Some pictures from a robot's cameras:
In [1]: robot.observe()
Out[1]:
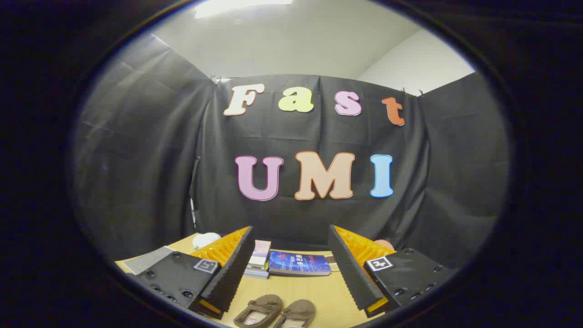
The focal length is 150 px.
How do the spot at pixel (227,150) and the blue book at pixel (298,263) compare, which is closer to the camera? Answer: blue book at pixel (298,263)
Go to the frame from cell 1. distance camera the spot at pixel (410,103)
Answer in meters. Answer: 0.850
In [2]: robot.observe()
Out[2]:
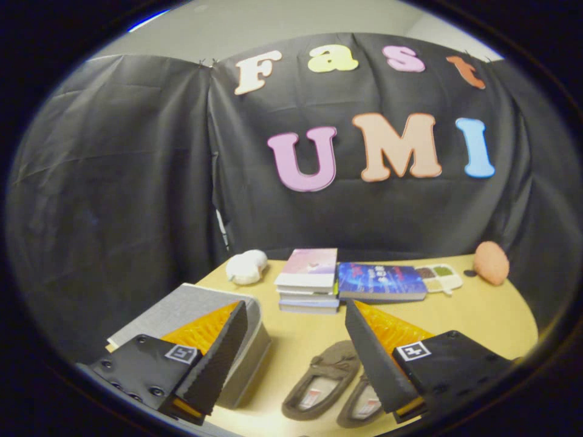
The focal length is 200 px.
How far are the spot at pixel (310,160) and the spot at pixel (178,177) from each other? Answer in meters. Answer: 0.593
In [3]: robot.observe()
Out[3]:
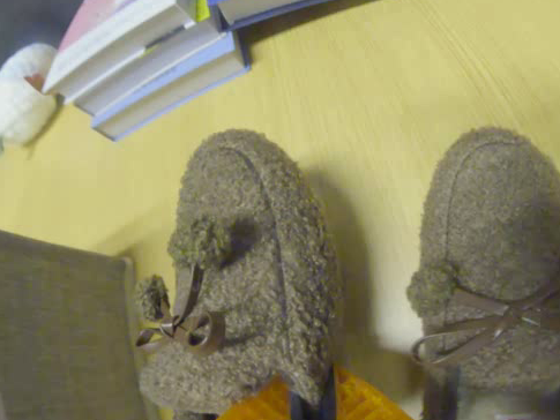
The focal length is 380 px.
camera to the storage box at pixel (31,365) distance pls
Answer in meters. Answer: 0.166
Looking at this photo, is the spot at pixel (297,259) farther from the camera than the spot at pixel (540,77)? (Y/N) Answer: N
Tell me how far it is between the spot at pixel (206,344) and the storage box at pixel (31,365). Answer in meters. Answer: 0.135
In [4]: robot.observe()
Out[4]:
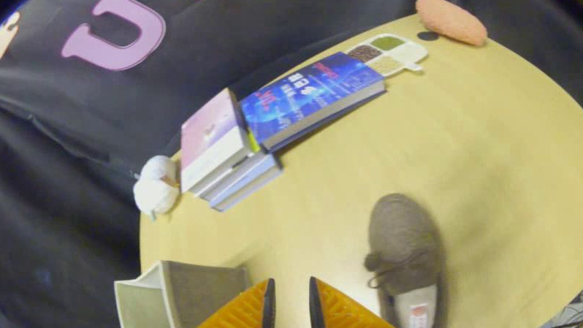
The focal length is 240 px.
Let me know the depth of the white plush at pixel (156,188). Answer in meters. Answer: 0.520
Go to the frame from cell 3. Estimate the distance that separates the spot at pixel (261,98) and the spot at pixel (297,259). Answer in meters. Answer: 0.213
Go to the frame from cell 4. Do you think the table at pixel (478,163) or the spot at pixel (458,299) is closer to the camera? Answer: spot at pixel (458,299)
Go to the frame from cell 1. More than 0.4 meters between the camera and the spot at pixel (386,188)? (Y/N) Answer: Y
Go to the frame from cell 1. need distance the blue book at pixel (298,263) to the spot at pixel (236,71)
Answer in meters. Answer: 2.300
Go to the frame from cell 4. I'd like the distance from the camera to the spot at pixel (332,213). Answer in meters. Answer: 0.352
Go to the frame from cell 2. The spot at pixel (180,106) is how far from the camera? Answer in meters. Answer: 0.708
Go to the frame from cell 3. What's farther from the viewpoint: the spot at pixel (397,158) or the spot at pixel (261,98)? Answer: spot at pixel (261,98)
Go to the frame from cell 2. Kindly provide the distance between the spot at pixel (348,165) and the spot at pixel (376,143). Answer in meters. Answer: 0.158
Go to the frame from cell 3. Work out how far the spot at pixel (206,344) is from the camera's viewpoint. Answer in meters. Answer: 0.122
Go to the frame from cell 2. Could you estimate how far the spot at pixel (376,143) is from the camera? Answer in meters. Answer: 0.706
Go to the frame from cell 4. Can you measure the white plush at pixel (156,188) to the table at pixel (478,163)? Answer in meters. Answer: 0.651
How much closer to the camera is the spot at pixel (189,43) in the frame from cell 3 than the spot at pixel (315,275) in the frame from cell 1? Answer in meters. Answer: 0.158
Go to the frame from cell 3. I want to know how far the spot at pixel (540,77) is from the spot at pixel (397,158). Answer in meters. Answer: 0.133
